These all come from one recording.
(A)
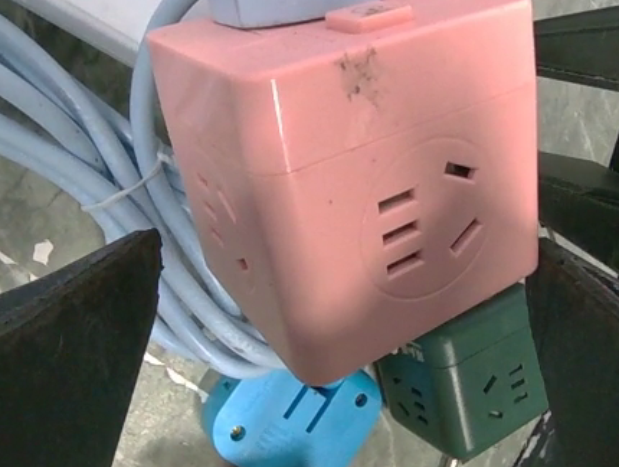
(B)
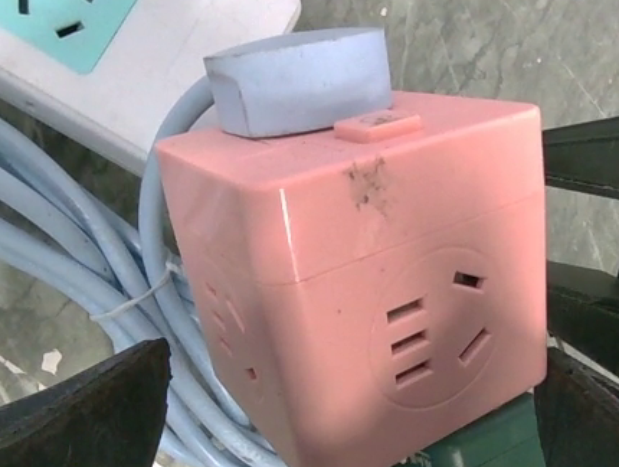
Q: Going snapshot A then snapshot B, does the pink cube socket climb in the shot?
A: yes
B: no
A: B
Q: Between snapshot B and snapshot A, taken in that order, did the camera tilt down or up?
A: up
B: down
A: B
